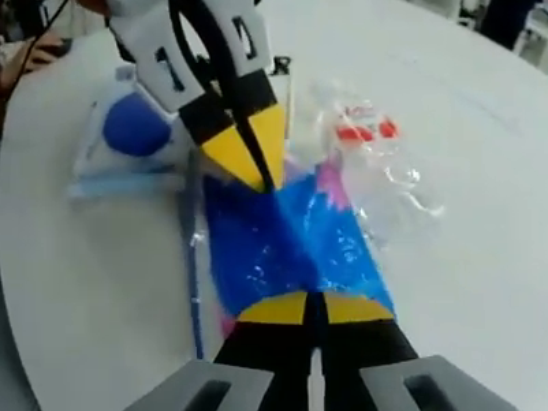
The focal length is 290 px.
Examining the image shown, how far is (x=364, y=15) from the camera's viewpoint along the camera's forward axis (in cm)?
56.3

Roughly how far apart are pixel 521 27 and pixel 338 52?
96.33 inches

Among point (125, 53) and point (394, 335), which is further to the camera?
point (125, 53)

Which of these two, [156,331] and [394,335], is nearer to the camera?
[394,335]

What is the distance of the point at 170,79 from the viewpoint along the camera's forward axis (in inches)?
5.09

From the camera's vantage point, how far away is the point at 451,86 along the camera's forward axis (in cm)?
35.4

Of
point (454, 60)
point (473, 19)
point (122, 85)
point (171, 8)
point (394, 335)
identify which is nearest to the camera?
point (394, 335)

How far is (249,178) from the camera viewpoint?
15.9 centimetres

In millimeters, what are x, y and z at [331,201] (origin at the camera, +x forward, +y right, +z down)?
(171, 34, -2)

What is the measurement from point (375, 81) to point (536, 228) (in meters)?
0.271

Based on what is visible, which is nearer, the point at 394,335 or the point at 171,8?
the point at 394,335

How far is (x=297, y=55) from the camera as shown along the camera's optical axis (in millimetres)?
375

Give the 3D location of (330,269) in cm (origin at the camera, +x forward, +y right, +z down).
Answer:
(14.1, 2.7, 3.3)

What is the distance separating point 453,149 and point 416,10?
78.1 cm

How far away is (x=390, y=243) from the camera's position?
0.632ft

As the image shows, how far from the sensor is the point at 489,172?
240 mm

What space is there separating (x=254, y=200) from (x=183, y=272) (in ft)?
0.217

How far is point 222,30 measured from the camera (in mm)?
131

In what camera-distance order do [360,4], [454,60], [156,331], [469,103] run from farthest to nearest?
[360,4], [454,60], [469,103], [156,331]

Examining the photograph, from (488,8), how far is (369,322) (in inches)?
107.27

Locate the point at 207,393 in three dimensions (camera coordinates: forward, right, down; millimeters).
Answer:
(59, -18, 46)

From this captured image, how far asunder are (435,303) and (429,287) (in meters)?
0.013

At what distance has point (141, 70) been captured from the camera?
123 millimetres
